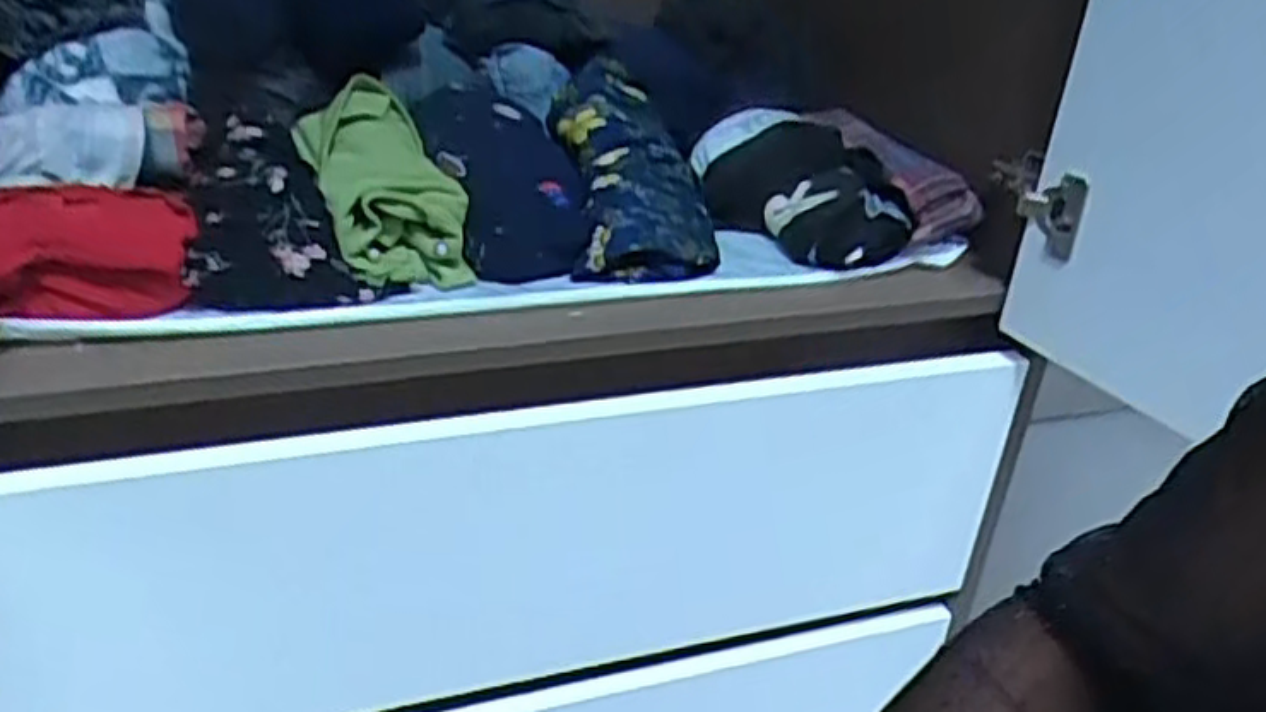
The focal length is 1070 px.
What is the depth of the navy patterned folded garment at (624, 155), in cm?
83.0
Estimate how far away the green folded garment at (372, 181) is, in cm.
77.4
